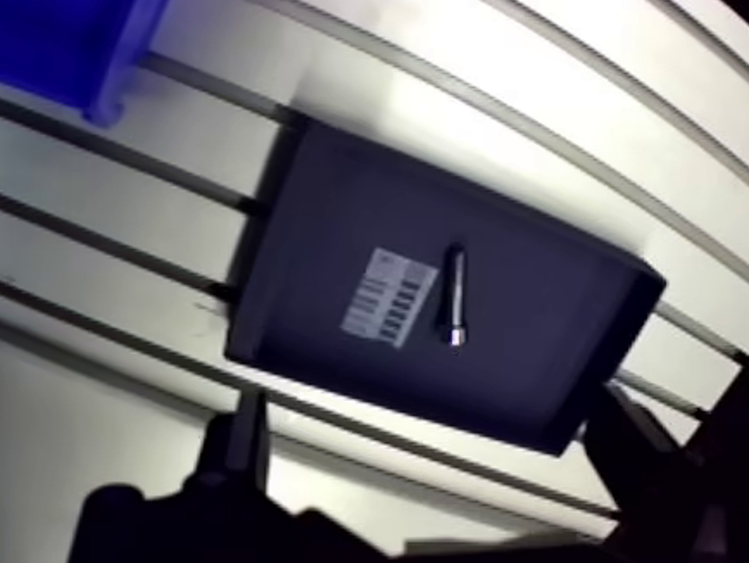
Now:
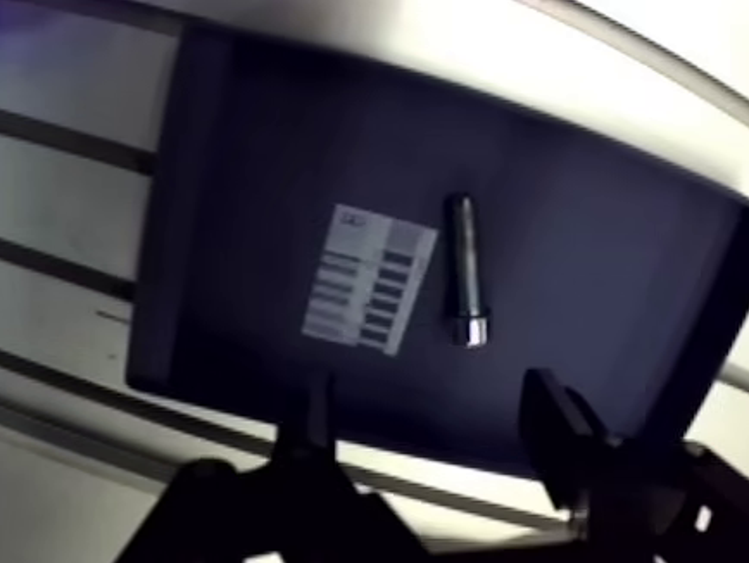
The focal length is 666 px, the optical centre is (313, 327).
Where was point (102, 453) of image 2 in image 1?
[178, 405]
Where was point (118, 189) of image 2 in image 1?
[223, 220]
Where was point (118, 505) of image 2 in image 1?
[184, 445]
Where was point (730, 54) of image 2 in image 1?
[647, 167]
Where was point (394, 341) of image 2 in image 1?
[401, 338]
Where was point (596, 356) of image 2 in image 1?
[532, 358]
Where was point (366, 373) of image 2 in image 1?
[378, 358]
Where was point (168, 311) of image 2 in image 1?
[262, 310]
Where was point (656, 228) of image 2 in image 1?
[580, 278]
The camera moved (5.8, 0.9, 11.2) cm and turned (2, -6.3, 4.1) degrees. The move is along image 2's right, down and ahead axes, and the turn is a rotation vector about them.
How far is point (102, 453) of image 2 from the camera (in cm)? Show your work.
Match in image 1: (178, 405)
Lens distortion: too large to triangulate
Depth by eye ≈ 27.4 cm
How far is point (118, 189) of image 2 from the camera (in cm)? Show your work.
Match in image 1: (223, 220)
Lens distortion: too large to triangulate
Depth by eye ≈ 22.7 cm
